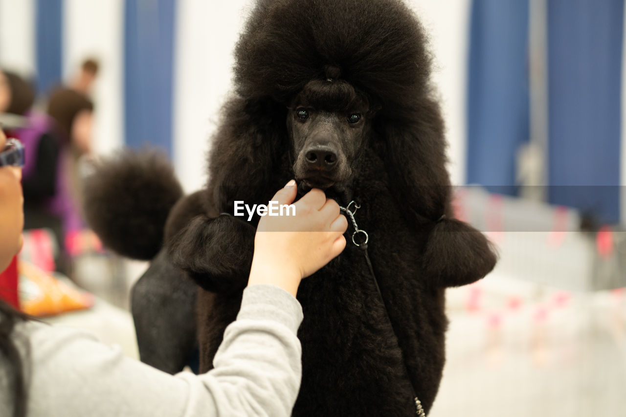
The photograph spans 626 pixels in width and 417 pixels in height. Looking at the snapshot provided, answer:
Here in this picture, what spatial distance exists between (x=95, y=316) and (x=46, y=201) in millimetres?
801

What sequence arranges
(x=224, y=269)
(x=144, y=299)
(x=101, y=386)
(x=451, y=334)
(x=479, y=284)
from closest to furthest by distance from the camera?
1. (x=101, y=386)
2. (x=224, y=269)
3. (x=144, y=299)
4. (x=451, y=334)
5. (x=479, y=284)

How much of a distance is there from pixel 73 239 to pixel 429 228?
227 cm

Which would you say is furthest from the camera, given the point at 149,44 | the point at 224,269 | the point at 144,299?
the point at 149,44

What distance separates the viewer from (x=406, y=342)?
70cm

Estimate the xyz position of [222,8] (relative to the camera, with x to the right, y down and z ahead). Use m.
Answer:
(-0.51, -1.14, 3.10)

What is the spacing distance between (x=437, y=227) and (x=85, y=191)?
0.71m

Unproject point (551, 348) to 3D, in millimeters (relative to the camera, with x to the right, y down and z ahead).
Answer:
(846, 496, 1938)

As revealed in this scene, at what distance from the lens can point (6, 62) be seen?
591cm

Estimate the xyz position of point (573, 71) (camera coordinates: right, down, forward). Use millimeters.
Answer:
(1363, -719, 2857)

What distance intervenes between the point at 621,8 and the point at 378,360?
2.74 m

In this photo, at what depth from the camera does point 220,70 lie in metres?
3.04

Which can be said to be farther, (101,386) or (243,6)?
(243,6)

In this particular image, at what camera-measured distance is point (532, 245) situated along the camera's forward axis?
2170 mm

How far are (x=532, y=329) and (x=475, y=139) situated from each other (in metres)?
1.50

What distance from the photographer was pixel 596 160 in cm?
279

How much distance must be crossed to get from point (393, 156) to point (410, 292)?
18cm

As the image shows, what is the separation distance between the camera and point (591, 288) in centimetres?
213

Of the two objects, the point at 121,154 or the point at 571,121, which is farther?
the point at 571,121

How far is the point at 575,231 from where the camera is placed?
2.10 metres

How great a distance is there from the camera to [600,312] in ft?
6.55

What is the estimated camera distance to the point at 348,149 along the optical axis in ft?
2.25

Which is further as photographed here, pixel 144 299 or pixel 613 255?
pixel 613 255
